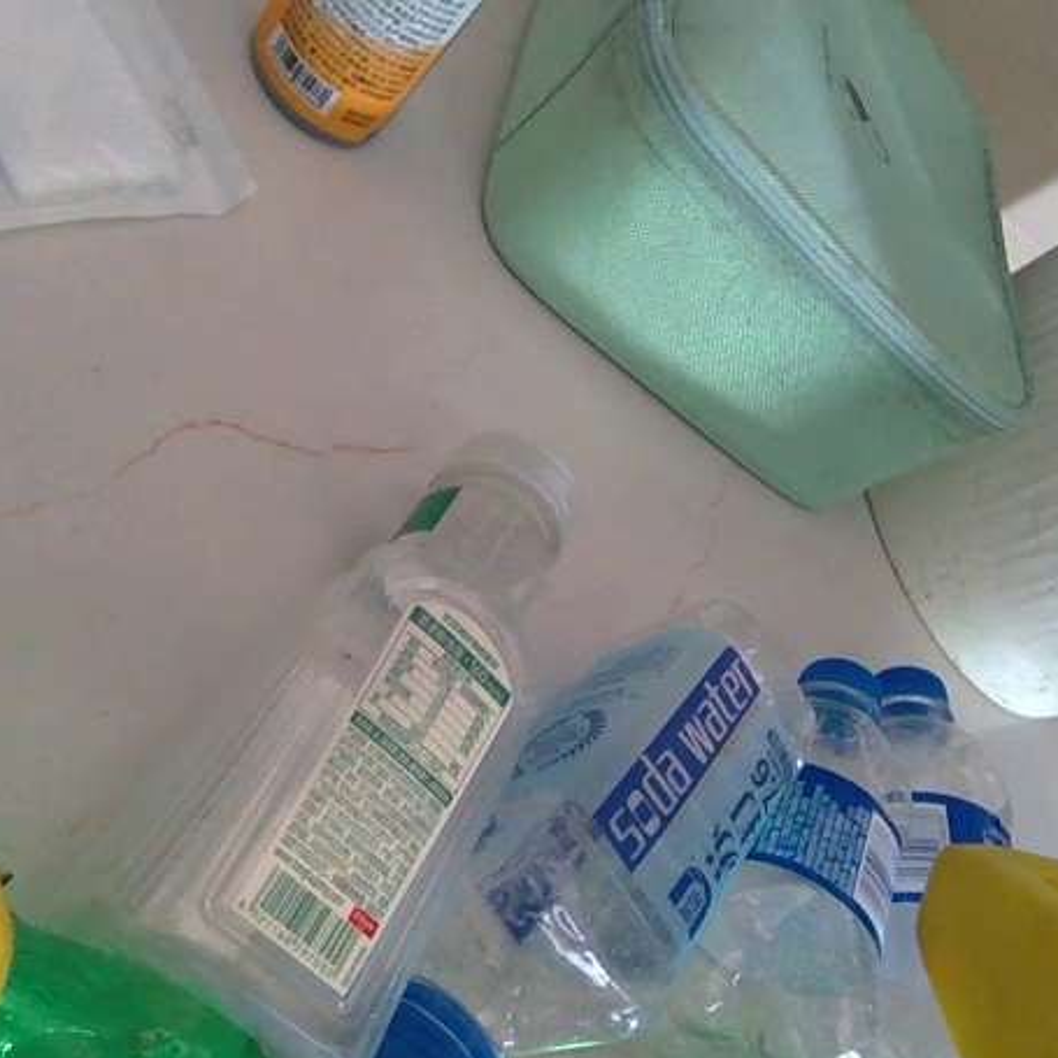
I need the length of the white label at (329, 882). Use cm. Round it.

7 cm

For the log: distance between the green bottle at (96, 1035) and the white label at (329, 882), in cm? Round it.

4 cm

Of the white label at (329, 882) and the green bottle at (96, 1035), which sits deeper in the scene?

the white label

